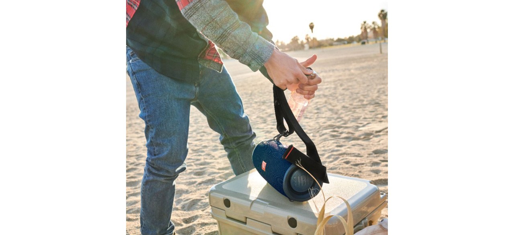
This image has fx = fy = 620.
Prompt: Looking at the picture, what's the actual width of the plastic water bottle at pixel (x=299, y=102)?
Response: The plastic water bottle at pixel (x=299, y=102): about 0.08m.

